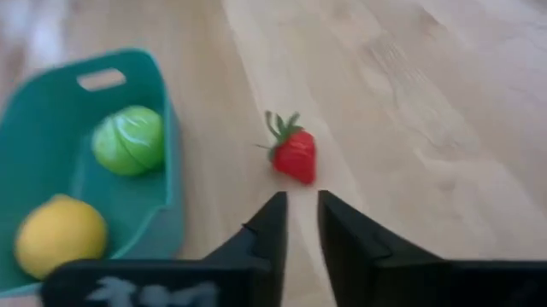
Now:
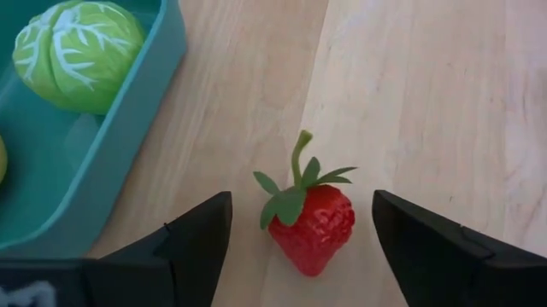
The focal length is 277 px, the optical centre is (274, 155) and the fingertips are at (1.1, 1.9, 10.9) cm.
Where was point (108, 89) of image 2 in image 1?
[158, 145]
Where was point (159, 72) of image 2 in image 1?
[176, 131]
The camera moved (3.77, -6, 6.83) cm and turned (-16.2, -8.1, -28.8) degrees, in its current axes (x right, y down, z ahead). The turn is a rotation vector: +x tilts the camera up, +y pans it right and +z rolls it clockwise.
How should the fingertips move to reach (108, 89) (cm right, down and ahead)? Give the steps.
Match in image 1: (158, 145)
Lens distortion: small
Corrected for the turn = (158, 145) rotated by (16.2, 8.1, 28.8) degrees = (233, 21)
Shift in x = 233 - 108 = 125 px
Pixels from centre = 233 - 274 = -41 px
Depth = (focal length × move right - pixels from centre × move ahead) / shift = (277 × 3.77 - (-41) × 6.83) / 125 = (1044.29 - (-280.03)) / 125 = 1324.32 / 125 = 10.6 cm
Right of the camera = (x - centre x) × depth / focal length = (108 - 274) × 10.6 / 277 = -6.4 cm
Down from the camera = (y - centre y) × depth / focal length = (89 - 155) × 10.6 / 277 = -2.5 cm
Offset = (right, down, depth) - fingertips = (-6.4, -2.5, 10.6) - (1.1, 1.9, 10.9) = (-7.5, -4.4, -0.3) cm
Would closing now pinch that exact spot? no
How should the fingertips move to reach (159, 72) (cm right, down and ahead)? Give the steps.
Match in image 1: (176, 131)
Lens distortion: small
Corrected for the turn = (176, 131) rotated by (16.2, 8.1, 28.8) degrees = (255, 15)
Shift in x = 255 - 159 = 96 px
Pixels from centre = 255 - 274 = -19 px
Depth = (focal length × move right - pixels from centre × move ahead) / shift = (277 × 3.77 - (-19) × 6.83) / 96 = (1044.29 - (-129.77)) / 96 = 1174.06 / 96 = 12.2 cm
Right of the camera = (x - centre x) × depth / focal length = (159 - 274) × 12.2 / 277 = -5.1 cm
Down from the camera = (y - centre y) × depth / focal length = (72 - 155) × 12.2 / 277 = -3.7 cm
Offset = (right, down, depth) - fingertips = (-5.1, -3.7, 12.2) - (1.1, 1.9, 10.9) = (-6.2, -5.6, 1.3) cm
Would closing now pinch that exact spot? no
